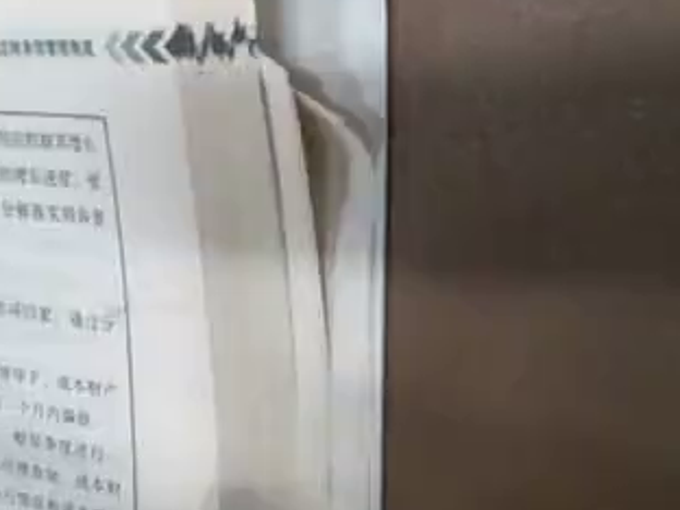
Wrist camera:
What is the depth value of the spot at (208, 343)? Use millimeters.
144 mm
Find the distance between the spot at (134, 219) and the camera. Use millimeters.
146 mm
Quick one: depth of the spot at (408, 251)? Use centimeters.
13 cm
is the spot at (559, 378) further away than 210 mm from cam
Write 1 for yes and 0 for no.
0
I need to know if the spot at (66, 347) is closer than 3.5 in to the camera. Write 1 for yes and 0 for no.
0
